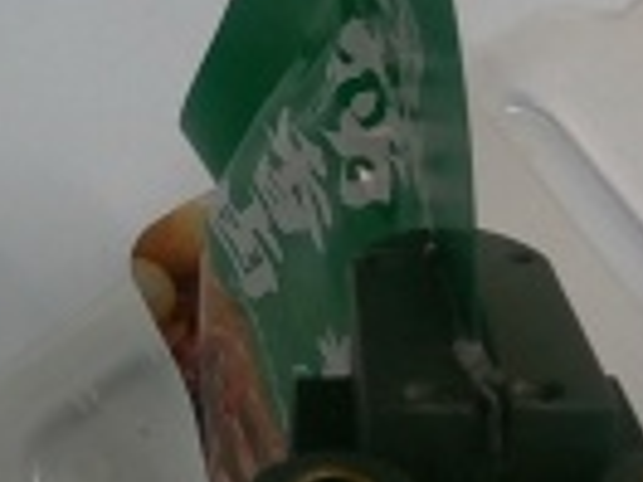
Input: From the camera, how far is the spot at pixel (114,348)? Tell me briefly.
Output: Looks like 31.9 cm.
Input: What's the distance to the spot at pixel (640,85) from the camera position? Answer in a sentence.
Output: Its depth is about 32.6 cm.
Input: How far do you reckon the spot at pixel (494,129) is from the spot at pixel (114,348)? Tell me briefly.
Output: 14.7 cm or so.
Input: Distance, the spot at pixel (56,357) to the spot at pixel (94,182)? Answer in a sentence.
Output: I get 5.7 cm.
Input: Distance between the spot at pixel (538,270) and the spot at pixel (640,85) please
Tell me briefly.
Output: Somewhere around 22.6 cm.
